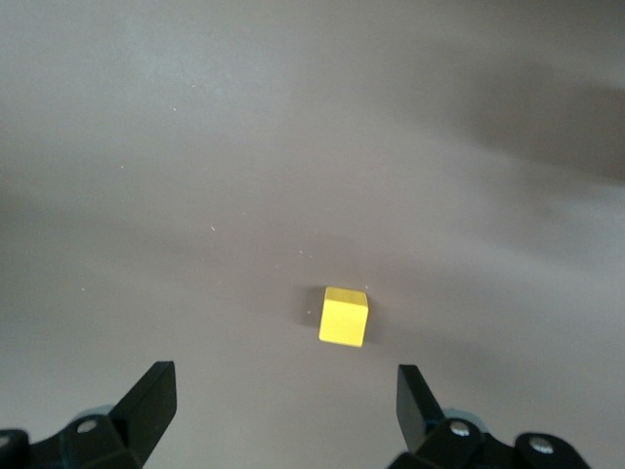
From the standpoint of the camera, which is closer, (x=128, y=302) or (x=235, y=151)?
(x=235, y=151)

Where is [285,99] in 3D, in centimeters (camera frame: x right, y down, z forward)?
(-3.3, -15.4, 42.4)

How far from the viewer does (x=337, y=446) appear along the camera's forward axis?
508 millimetres

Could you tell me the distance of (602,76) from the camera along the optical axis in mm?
398

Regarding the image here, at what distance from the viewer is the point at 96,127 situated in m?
0.444

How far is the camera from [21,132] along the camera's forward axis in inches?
17.76

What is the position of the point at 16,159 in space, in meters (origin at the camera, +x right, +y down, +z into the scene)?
(-0.366, -0.093, 0.459)

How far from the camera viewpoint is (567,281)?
1.454 ft

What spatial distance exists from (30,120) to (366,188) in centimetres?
40.8

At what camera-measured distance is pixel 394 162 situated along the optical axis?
0.430m

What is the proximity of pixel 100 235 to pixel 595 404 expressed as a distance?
2.155 ft

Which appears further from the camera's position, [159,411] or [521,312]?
[521,312]

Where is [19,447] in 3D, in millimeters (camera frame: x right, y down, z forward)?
(-77, 55, 98)

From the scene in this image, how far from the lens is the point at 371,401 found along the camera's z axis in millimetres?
492

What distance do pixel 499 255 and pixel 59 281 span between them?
21.79 inches

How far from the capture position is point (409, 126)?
16.58 inches

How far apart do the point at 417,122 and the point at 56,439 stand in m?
0.409

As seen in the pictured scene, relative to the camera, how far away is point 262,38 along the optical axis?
41.3cm

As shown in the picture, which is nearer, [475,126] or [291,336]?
[475,126]

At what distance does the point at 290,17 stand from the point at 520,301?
1.378ft

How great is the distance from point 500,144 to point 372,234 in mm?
173

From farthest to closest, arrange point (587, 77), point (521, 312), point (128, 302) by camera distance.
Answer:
point (128, 302) → point (521, 312) → point (587, 77)

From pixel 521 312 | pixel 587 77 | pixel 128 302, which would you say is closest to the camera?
pixel 587 77
